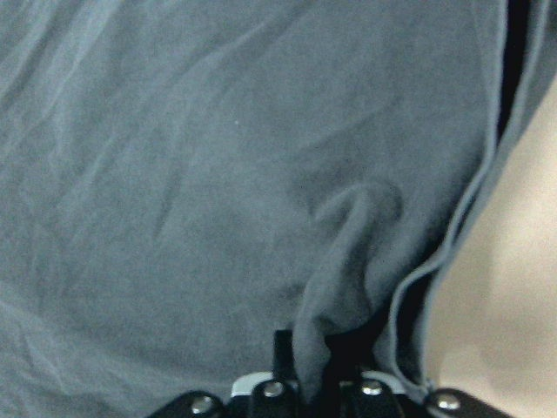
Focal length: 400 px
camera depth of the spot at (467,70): 138 mm.
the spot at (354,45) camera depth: 148 mm.
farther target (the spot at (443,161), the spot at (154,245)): The spot at (154,245).
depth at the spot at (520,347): 139 mm.
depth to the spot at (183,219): 184 mm.
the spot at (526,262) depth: 135 mm.
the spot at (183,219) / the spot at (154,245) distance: 21 mm.
